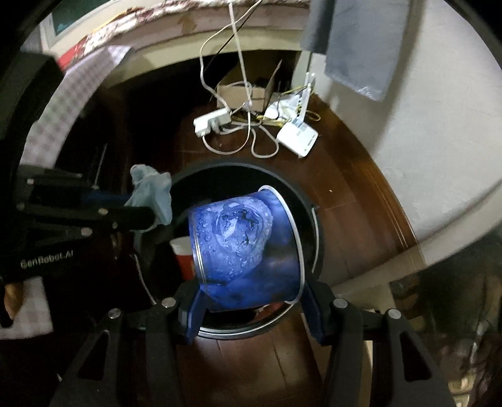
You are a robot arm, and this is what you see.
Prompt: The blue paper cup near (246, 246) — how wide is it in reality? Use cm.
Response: 5 cm

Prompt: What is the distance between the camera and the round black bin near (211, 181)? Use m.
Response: 0.30 m

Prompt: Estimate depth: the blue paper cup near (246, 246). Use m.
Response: 0.09 m

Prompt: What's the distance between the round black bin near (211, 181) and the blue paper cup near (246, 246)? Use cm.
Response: 23 cm

